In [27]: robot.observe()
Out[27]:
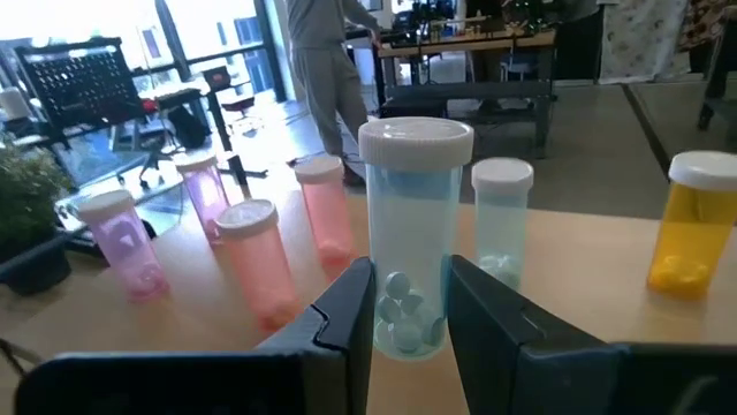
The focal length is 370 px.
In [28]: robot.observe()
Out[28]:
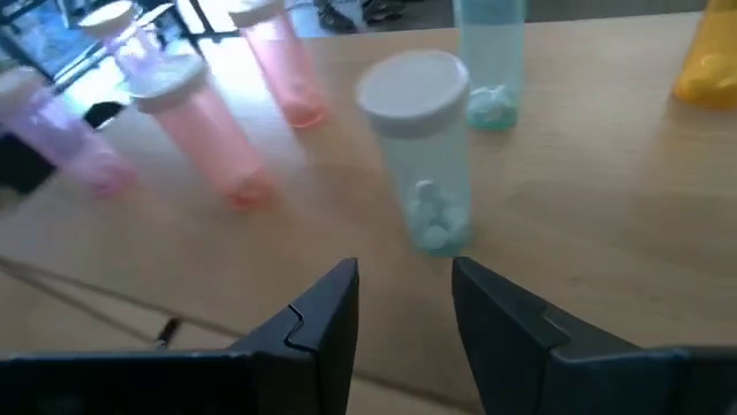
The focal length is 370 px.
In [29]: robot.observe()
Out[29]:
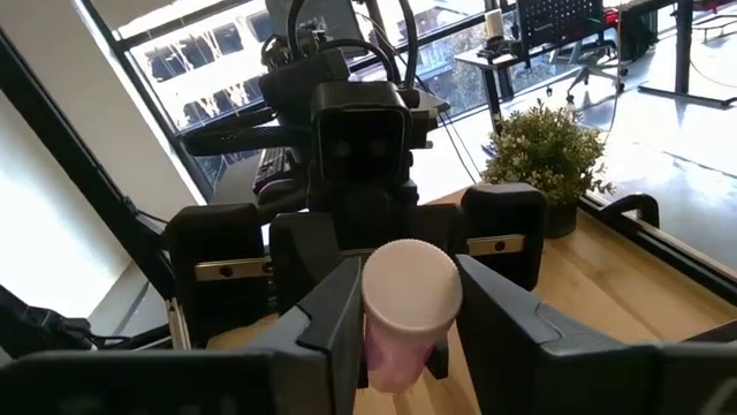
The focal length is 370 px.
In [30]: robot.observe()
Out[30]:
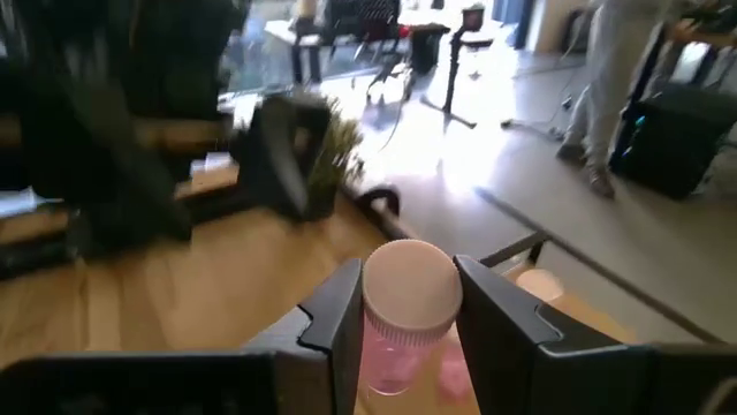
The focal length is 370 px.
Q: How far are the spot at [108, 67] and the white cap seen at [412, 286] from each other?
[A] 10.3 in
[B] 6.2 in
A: B
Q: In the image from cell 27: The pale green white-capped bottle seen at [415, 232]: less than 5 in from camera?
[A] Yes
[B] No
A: A
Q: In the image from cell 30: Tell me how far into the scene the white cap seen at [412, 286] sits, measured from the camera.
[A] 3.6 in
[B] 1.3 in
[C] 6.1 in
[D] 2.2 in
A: A
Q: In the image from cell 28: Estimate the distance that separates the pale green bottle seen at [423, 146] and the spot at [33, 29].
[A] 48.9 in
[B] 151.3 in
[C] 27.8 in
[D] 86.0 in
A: B
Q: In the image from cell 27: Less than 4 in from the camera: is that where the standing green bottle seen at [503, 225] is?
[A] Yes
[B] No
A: B
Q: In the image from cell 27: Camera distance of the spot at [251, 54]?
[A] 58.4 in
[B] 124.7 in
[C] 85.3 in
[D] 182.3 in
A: D
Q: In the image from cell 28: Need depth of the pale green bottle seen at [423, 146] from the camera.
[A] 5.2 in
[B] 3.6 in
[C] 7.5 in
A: B
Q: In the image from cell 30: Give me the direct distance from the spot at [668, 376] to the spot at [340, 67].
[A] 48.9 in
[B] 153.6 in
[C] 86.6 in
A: B
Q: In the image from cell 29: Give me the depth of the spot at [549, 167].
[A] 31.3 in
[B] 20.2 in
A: B
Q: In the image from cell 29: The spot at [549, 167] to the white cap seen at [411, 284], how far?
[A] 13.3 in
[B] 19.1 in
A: B
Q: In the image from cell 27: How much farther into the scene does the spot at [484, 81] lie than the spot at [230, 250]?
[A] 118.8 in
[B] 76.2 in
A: A
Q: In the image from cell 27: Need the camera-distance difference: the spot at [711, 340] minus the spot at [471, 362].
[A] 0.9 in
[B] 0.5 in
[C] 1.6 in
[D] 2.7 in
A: D
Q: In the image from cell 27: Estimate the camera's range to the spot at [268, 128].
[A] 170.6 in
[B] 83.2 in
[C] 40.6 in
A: A
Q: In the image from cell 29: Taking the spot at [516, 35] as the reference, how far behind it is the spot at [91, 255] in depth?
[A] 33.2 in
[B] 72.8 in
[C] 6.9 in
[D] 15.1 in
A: A
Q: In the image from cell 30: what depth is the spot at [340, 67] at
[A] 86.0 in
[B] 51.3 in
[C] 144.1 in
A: C
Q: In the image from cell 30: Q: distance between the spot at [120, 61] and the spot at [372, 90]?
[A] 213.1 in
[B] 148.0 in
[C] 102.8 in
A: B
